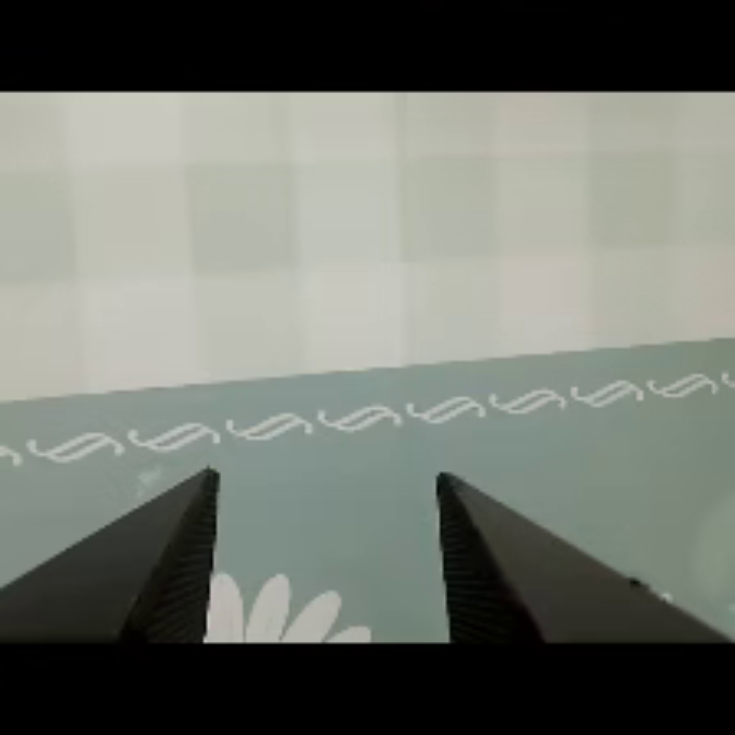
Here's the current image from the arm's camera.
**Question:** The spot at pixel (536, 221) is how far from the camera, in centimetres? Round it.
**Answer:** About 31 centimetres

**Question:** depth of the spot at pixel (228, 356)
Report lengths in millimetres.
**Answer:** About 290 millimetres

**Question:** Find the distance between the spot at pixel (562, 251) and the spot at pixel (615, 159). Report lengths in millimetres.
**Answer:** About 43 millimetres

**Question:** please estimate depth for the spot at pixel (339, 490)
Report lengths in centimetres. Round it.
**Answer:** About 30 centimetres

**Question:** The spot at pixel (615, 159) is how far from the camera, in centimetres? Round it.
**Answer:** About 32 centimetres

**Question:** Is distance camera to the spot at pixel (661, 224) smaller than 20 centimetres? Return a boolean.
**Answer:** False

